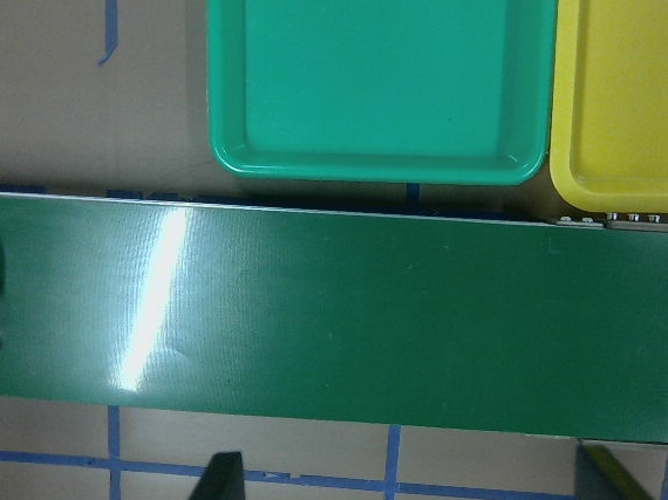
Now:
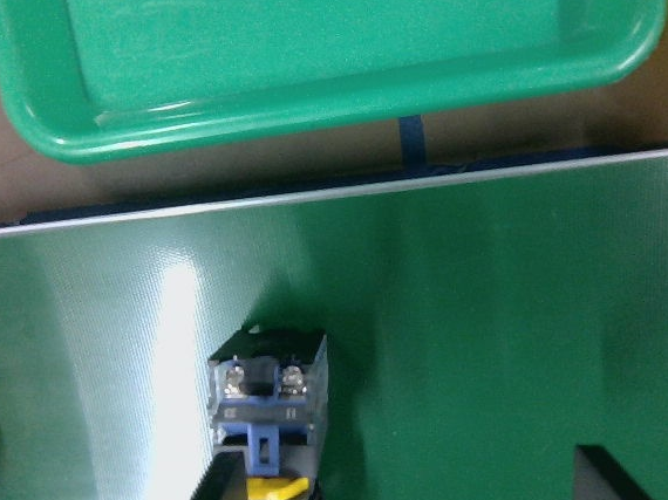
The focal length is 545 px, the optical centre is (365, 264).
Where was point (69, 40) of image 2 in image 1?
[244, 111]
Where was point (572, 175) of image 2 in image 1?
[479, 227]
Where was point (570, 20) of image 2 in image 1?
[502, 149]
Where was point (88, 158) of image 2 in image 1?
[248, 176]
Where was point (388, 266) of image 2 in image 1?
[391, 253]
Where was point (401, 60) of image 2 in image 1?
[414, 153]
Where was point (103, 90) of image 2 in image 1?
[256, 140]
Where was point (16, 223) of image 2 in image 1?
[190, 199]
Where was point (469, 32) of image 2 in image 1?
[450, 145]
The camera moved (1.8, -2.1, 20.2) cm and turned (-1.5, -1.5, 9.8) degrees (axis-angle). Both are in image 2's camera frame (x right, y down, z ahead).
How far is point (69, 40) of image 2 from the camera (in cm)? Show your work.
In image 1: (244, 111)
Lens distortion: small
Without the rotation = (244, 111) rotated by (1.5, 1.5, -9.8) degrees = (233, 118)
Shift in x = 233 - 69 = 164 px
Pixels from centre = 233 - 365 = -132 px
Depth = (focal length * move right - pixels from centre * move ahead) / shift = (545 * 1.8 - (-132) * 20.2) / 164 = (981 - (-2666.4)) / 164 = 3647.4 / 164 = 22.2 cm
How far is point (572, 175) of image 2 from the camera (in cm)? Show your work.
In image 1: (479, 227)
Lens distortion: small
Without the rotation = (479, 227) rotated by (1.5, 1.5, -9.8) degrees = (485, 192)
Shift in x = 485 - 572 = -87 px
Pixels from centre = 485 - 365 = 120 px
Depth = (focal length * move right - pixels from centre * move ahead) / shift = (545 * 1.8 - 120 * 20.2) / (-87) = (981 - 2424) / (-87) = -1443 / (-87) = 16.6 cm
